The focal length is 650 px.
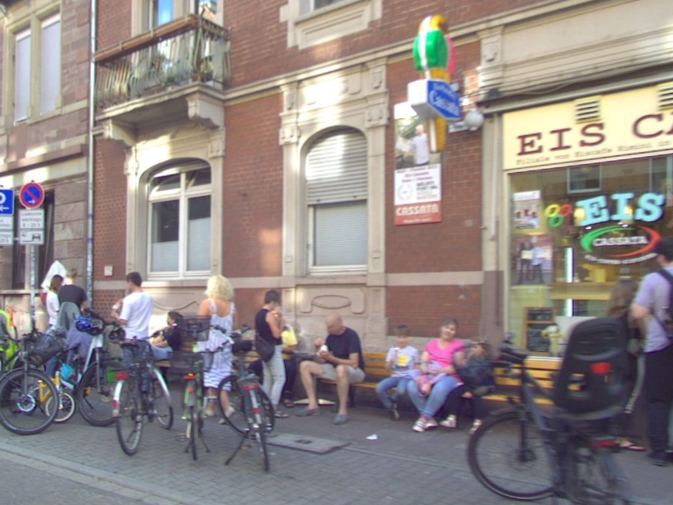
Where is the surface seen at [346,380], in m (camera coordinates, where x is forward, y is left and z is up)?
(7.38, -0.10, -1.40)

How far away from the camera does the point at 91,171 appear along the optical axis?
466 inches

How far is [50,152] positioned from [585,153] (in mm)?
9533

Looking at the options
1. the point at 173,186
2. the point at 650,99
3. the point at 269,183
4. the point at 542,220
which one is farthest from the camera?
the point at 173,186

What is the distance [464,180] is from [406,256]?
1.10m

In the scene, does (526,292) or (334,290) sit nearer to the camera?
(526,292)

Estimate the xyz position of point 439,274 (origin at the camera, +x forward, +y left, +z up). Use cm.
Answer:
(811, -121, -26)

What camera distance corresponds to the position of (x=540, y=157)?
7.50m

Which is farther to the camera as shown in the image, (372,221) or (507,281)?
(372,221)

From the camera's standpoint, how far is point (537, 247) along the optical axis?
751 centimetres

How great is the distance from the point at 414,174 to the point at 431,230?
2.37 feet

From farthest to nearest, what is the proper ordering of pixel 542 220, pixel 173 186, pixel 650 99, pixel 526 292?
pixel 173 186 → pixel 526 292 → pixel 542 220 → pixel 650 99

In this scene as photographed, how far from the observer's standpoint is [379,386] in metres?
7.40

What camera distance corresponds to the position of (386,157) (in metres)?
8.56

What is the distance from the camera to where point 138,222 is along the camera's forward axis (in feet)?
36.6

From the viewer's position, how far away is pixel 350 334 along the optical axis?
774 centimetres

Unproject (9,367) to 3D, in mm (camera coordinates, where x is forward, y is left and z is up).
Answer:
(7153, 3833, -1313)

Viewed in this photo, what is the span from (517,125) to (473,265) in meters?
1.57

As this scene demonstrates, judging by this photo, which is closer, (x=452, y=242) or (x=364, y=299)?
(x=452, y=242)

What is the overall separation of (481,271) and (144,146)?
6.29 meters

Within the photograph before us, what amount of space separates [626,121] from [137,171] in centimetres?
751

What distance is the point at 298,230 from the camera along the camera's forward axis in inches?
363

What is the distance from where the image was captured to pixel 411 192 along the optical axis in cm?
836
